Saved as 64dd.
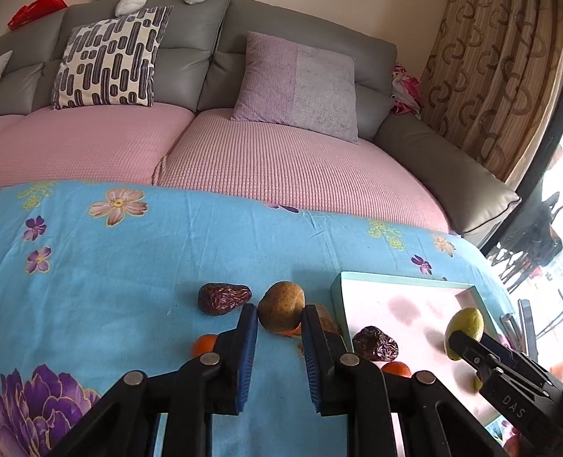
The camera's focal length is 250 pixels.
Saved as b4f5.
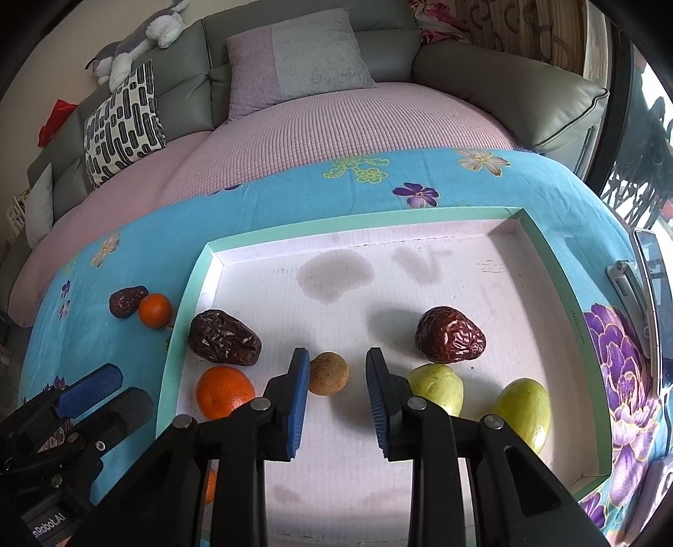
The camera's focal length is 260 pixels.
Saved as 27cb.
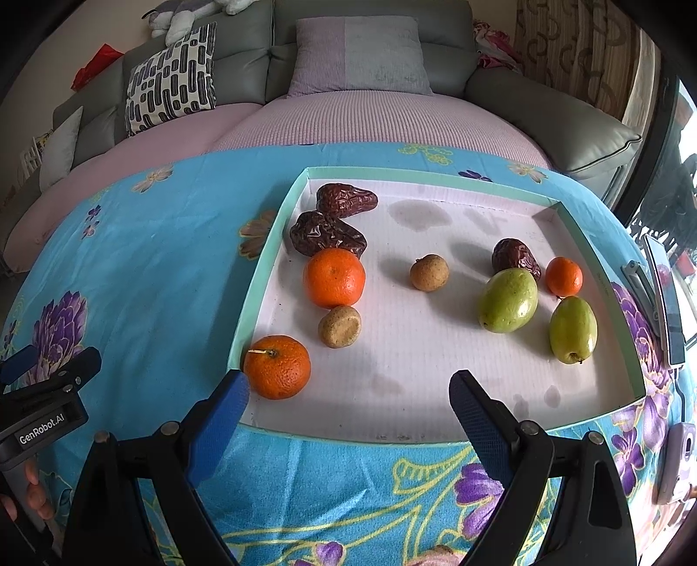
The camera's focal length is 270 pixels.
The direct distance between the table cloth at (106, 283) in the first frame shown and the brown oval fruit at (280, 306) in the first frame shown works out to 21.2 cm.
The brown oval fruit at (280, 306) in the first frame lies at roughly 11.5 cm from the camera.
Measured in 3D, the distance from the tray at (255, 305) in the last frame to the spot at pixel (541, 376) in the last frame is 19.7 cm.
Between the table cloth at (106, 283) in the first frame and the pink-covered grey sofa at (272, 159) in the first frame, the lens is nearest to the table cloth.
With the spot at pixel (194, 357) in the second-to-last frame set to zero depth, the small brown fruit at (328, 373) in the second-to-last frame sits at -4.0 cm.
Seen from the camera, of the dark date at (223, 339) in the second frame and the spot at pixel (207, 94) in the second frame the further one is the spot at pixel (207, 94) in the second frame.
